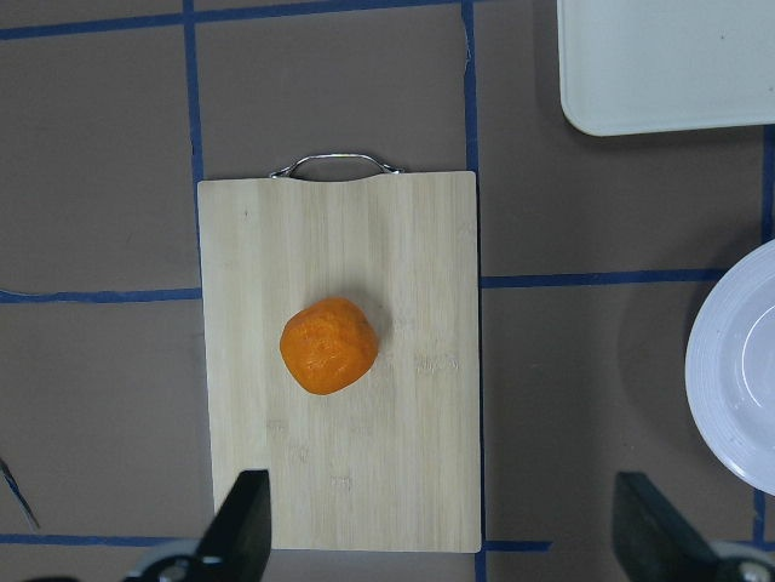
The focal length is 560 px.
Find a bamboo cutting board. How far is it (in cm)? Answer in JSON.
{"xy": [365, 485], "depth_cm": 50.3}
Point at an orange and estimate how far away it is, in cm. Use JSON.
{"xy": [327, 346], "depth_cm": 42.4}
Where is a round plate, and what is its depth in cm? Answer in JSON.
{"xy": [739, 363], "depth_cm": 46.1}
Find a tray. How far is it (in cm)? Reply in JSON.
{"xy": [666, 73], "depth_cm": 45.7}
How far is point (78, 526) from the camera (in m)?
0.545
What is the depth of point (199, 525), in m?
0.532
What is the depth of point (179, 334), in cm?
51.6
